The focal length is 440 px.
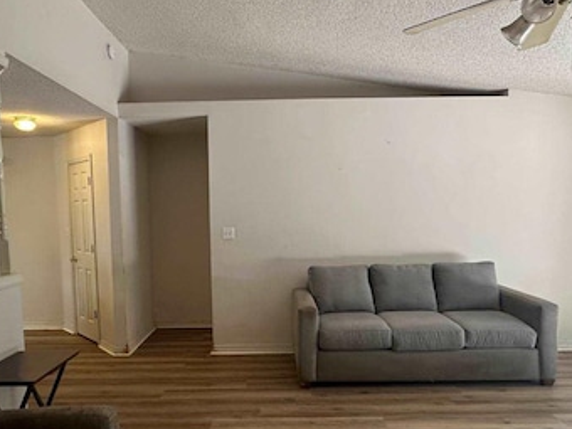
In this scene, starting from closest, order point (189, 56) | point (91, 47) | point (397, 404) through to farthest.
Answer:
1. point (397, 404)
2. point (91, 47)
3. point (189, 56)

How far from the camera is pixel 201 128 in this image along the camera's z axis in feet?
16.7

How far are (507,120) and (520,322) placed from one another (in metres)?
1.94

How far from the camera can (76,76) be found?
3.44 meters

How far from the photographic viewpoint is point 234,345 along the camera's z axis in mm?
4339

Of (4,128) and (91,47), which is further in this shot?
(4,128)

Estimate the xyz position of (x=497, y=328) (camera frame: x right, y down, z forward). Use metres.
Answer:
(1.68, 0.93, 3.54)

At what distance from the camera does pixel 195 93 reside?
4734 millimetres

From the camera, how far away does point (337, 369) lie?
3.46 metres

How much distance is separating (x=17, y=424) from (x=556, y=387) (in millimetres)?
3726

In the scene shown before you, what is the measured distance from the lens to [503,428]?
9.25ft

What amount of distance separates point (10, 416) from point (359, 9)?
10.2 ft

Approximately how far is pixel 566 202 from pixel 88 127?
15.8ft

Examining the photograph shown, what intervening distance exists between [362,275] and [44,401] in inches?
110

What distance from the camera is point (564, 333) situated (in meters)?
4.44

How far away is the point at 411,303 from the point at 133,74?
3.61 meters

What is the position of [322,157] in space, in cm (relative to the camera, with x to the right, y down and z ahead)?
(34, -54, 439)

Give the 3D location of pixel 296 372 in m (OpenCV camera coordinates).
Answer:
(0.09, 1.37, 3.71)

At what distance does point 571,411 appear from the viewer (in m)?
3.07

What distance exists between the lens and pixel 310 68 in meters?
4.52

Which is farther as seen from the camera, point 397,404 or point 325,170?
point 325,170

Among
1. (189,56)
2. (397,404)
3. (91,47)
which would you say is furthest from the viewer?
(189,56)

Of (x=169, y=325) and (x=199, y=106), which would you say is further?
(x=169, y=325)
